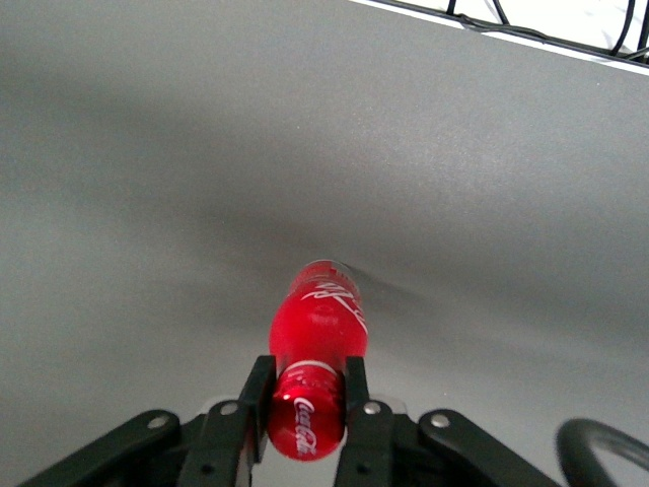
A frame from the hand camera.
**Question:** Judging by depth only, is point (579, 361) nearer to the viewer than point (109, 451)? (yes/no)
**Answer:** no

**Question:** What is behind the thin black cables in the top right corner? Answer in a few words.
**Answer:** a bright white area

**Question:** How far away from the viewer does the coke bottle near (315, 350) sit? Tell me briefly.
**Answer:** The z-distance from the camera to the coke bottle near (315, 350) is 0.160 m.

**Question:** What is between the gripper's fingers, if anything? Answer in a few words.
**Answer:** a red Coca-Cola bottle

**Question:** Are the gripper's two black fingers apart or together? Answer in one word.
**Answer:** Apart

